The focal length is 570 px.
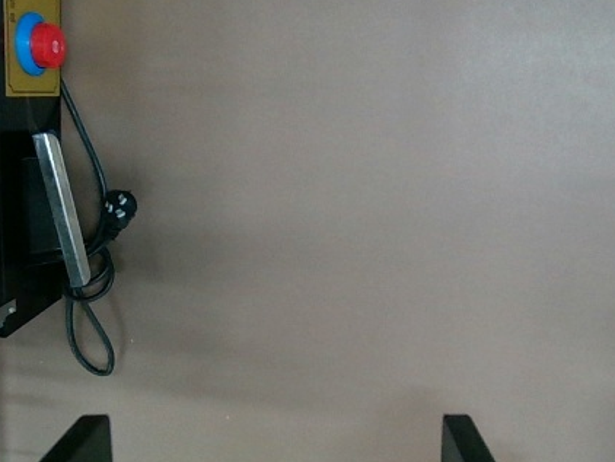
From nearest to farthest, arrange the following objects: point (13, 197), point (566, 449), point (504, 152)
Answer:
point (13, 197), point (504, 152), point (566, 449)

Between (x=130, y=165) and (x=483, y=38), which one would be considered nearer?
(x=483, y=38)

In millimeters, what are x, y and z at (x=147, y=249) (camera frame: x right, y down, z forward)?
(-178, 21, 642)

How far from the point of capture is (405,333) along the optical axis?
25.01 inches

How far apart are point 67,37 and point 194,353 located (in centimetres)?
36.9

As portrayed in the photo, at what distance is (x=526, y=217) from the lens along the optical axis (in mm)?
590

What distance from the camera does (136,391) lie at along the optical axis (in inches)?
27.01

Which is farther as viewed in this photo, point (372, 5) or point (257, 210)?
point (257, 210)

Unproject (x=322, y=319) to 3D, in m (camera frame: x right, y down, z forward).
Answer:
(0.018, 0.100, 0.640)

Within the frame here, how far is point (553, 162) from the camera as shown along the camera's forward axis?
574 mm

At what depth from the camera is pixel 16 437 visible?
71.5cm

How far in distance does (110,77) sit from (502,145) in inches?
16.31

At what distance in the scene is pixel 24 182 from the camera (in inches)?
20.99

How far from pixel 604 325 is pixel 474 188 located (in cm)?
21.6

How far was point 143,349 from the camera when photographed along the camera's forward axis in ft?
2.204

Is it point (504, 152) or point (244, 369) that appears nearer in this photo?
point (504, 152)

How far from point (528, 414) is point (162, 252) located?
0.458 metres

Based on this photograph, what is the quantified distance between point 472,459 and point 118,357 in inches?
24.76

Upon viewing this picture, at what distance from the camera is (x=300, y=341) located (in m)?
0.649

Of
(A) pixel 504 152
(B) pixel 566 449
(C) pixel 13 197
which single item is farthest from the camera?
(B) pixel 566 449

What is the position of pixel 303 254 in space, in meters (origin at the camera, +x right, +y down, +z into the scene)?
(-0.003, 0.025, 0.625)

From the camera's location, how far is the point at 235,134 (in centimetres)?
59.9

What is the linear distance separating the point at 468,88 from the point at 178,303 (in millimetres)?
396
